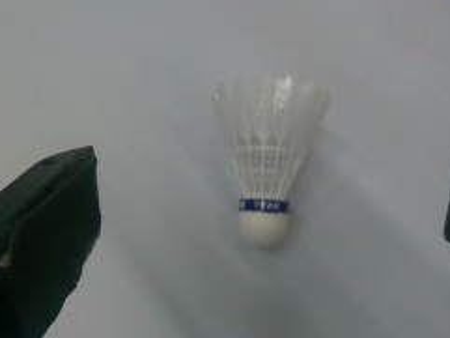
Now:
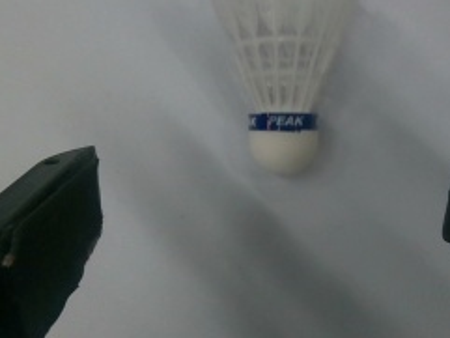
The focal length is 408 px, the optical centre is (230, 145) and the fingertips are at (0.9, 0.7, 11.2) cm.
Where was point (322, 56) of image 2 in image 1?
[294, 162]
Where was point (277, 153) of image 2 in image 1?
[259, 228]
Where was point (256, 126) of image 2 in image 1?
[245, 207]
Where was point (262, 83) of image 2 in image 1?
[251, 177]
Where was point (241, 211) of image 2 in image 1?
[227, 275]
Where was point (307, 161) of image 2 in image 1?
[281, 237]
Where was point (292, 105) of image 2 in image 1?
[272, 194]
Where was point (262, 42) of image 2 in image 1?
[253, 148]
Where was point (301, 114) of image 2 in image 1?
[278, 201]
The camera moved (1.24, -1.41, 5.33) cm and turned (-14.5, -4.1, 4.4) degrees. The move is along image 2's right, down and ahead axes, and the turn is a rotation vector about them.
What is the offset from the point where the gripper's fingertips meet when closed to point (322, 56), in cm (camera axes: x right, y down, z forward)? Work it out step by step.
Same point in image 1: (294, 162)
Lens distortion: small
Without the rotation = (294, 162) rotated by (14.5, 4.1, -4.4) degrees = (323, 51)
Disparity in y = 51 - 56 = -5 px, too small to triangulate
Estimated depth ~ 13.8 cm
Right of the camera = (x - centre x) * depth / focal length = (322 - 230) * 13.8 / 408 = 3.1 cm
Down from the camera = (y - centre y) * depth / focal length = (56 - 145) * 13.8 / 408 = -3.0 cm
Offset = (right, down, depth) - fingertips = (3.1, -3.0, 13.8) - (0.9, 0.7, 11.2) = (2.2, -3.7, 2.6) cm
Between the fingers? no
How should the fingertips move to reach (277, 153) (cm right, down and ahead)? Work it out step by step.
Same point in image 1: (259, 228)
Lens distortion: small
Without the rotation = (259, 228) rotated by (14.5, 4.1, -4.4) degrees = (290, 120)
Disparity in y = 120 - 153 = -33 px
Pixels from centre = 120 - 145 = -25 px
Depth = (focal length * move down - pixels from centre * move ahead) / disparity = (408 * (-1.41) - (-25) * 5.33) / (-33) = (-575.28 - (-133.25)) / (-33) = -442.03 / (-33) = 13.4 cm
Right of the camera = (x - centre x) * depth / focal length = (277 - 230) * 13.4 / 408 = 1.5 cm
Down from the camera = (y - centre y) * depth / focal length = (153 - 145) * 13.4 / 408 = 0.3 cm
Offset = (right, down, depth) - fingertips = (1.5, 0.3, 13.4) - (0.9, 0.7, 11.2) = (0.6, -0.4, 2.2) cm
Between the fingers? no
